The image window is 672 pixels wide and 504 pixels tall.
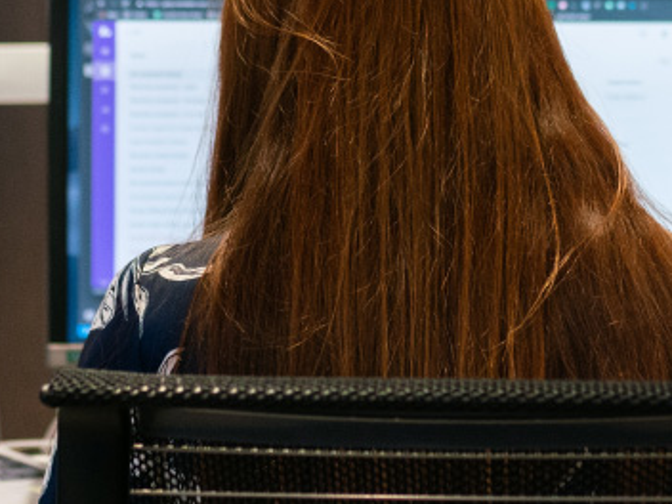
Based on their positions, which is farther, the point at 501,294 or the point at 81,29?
the point at 81,29

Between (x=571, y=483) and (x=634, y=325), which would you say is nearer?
(x=571, y=483)

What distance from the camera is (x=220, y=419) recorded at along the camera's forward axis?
699 mm

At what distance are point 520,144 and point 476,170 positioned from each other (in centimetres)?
3

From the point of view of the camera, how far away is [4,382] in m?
3.98

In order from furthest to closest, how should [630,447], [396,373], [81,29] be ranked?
[81,29] → [396,373] → [630,447]

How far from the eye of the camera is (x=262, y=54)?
950mm

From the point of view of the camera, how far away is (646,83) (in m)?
1.52

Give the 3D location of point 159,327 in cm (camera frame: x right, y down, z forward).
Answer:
(-10, 4, 94)

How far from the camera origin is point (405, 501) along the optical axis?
0.70 m

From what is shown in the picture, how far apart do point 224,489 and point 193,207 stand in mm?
746

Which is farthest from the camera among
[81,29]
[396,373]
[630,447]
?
[81,29]

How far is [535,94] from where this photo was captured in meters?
0.94

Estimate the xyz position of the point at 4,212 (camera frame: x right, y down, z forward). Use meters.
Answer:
(-0.76, -0.09, 3.89)

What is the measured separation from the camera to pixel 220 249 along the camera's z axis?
903 mm

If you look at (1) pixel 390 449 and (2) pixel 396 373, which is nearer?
(1) pixel 390 449

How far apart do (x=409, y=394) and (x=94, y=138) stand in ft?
3.09

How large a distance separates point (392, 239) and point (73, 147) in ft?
2.46

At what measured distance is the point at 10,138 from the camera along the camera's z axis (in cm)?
389

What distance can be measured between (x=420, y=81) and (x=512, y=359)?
0.16 m

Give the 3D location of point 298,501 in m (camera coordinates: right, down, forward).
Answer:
(-0.02, 0.11, 0.71)

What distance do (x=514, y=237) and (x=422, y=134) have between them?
0.07 m

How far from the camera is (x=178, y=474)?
28.4 inches
